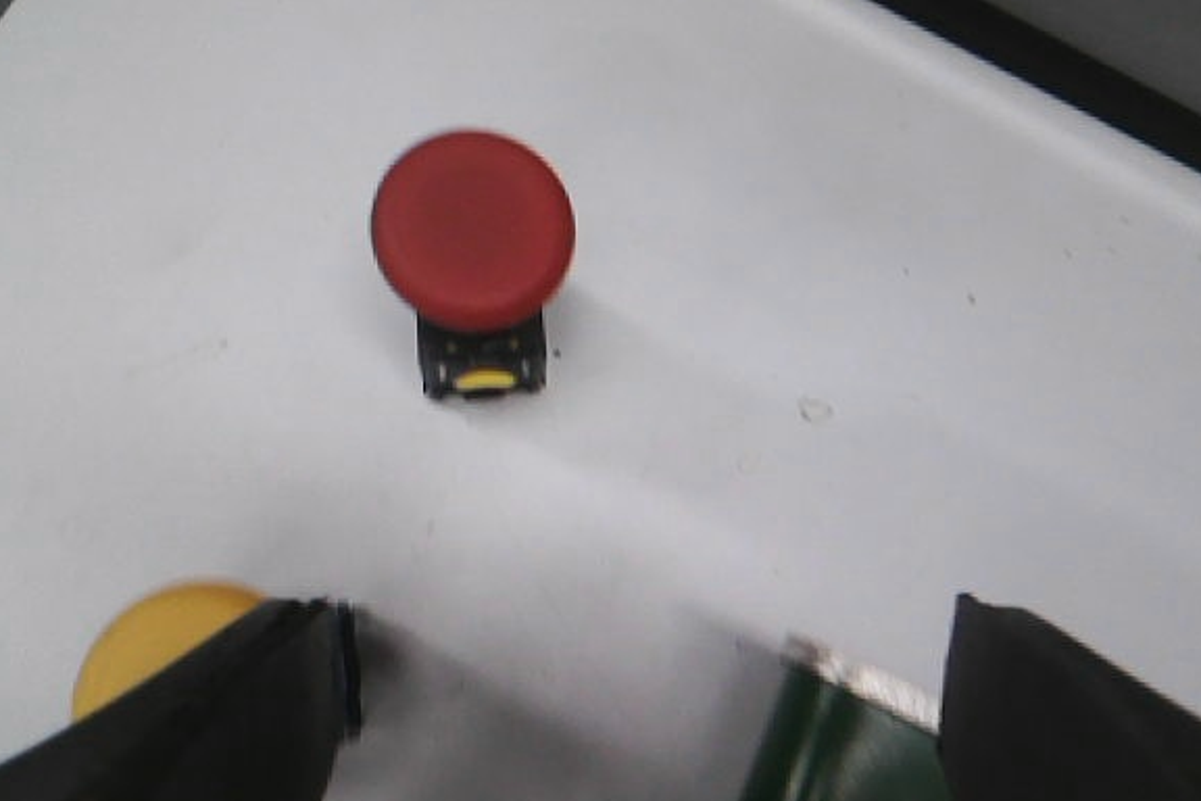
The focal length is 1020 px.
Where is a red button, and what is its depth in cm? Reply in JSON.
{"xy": [474, 230], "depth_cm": 19.5}
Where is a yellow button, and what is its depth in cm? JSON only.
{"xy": [155, 635], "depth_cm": 17.2}
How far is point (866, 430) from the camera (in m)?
0.275
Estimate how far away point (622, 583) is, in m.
0.258
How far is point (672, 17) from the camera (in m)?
0.290
